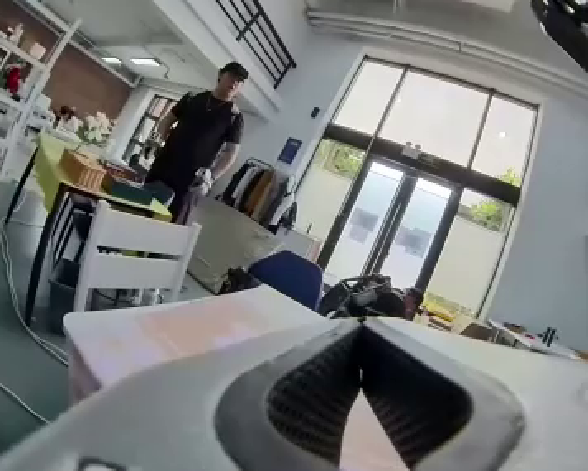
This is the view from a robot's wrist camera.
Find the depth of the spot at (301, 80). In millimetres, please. 4271
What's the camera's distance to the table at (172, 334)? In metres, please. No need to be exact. 0.48
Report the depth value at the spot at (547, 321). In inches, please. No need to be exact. 90
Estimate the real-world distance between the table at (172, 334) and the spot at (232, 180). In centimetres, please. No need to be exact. 372
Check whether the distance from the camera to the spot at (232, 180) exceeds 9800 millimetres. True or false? False.
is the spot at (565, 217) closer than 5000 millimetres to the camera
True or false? True.
